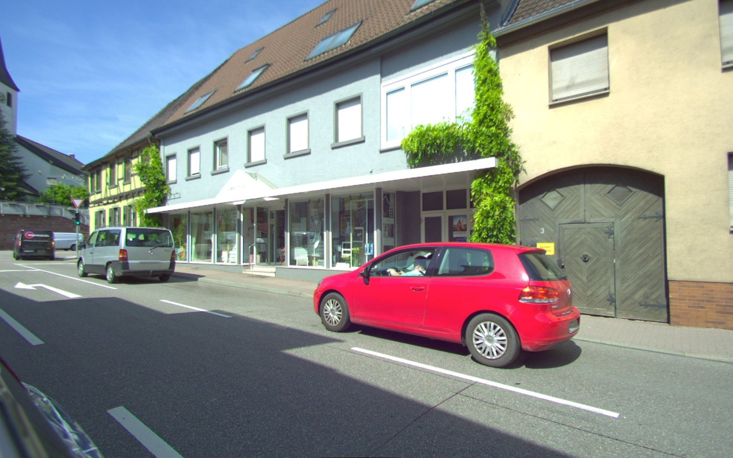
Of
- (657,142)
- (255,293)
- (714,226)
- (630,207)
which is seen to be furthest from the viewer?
(255,293)

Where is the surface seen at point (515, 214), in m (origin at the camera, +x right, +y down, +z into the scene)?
(3.43, -0.28, 8.44)

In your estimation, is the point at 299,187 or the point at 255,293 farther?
the point at 299,187

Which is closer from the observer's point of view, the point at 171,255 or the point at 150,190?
the point at 171,255

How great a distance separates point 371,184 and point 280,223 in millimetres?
7847

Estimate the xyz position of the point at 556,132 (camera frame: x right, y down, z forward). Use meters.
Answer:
(4.11, -1.95, 7.99)

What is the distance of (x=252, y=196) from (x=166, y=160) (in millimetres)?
8983

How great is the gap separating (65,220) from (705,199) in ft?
191

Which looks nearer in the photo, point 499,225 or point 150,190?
point 499,225

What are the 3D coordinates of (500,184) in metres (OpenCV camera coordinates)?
(3.08, -0.92, 8.41)

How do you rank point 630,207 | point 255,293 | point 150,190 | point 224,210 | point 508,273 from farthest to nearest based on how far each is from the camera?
point 150,190
point 224,210
point 255,293
point 630,207
point 508,273

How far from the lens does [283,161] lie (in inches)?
544

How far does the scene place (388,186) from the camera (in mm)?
10525

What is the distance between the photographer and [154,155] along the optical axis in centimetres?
2017

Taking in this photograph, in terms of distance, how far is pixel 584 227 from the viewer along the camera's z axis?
7861mm

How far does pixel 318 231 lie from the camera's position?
44.0 feet

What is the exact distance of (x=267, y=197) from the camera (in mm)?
12928

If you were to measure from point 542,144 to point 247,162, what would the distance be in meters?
11.0

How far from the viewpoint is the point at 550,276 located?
4401 millimetres

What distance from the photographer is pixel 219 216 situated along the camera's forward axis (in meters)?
18.1

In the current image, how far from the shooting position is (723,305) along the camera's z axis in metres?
6.26

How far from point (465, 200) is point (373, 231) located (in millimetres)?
2799

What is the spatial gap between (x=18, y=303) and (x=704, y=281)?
1370 cm
